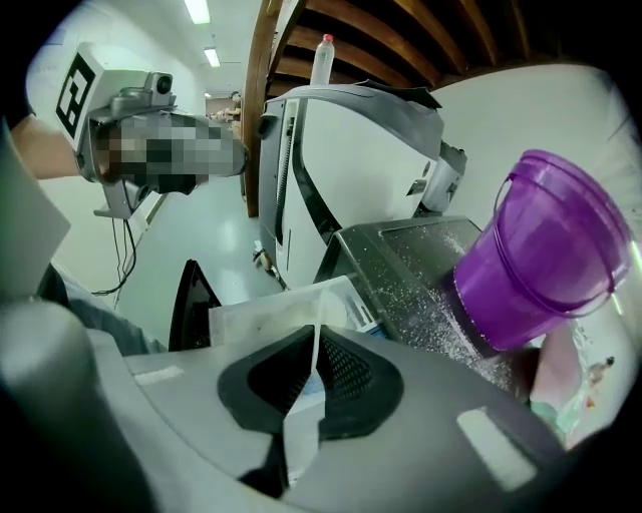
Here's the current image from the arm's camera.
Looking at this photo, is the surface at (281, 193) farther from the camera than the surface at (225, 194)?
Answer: No.
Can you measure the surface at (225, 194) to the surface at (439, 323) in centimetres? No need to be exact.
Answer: 232
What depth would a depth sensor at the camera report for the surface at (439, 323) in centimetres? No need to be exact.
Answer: 10
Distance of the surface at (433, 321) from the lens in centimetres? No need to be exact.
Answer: 10
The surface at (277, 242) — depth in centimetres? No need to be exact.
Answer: 69
